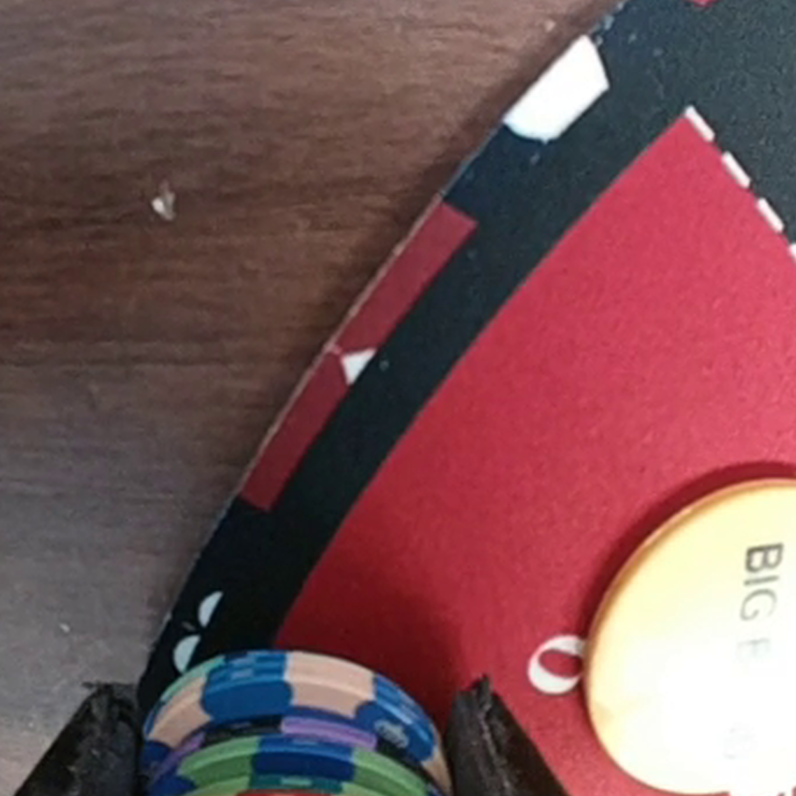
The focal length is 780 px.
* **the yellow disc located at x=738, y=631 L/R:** Right
